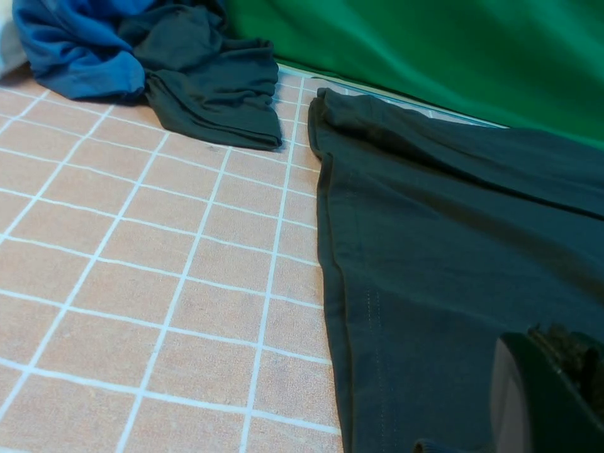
range to the spot at (146, 138) (inches): 17
range to the spot at (28, 72) (inches): 18
range to the spot at (333, 202) (inches): 16
range to the spot at (430, 136) (inches): 22
range to the spot at (298, 247) (inches): 14
range to the spot at (577, 55) (inches): 24
